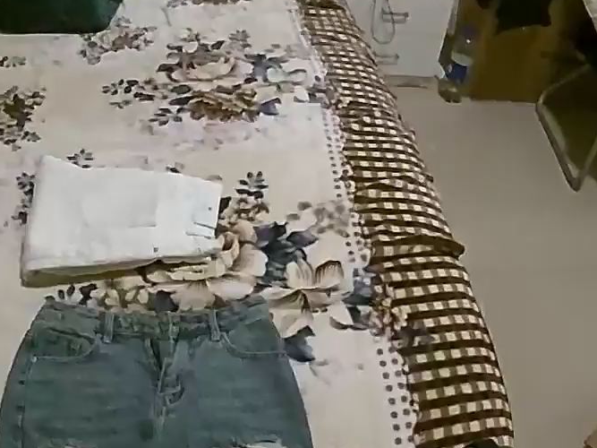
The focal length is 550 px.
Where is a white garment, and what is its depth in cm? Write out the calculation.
Position in the image: (93, 216)
Opposite edges: (29, 214), (217, 240)
Size in pixels = √((217 − 29)² + (240 − 214)²) = 190 px
Physical size ≈ 32.4 cm
Distance from the camera = focal length × physical size ÷ size in pixels = 550 × 32.4 ÷ 190 = 93.8 cm
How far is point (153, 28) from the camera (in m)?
1.356
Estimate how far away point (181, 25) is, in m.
1.364
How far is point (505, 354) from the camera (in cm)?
137.1
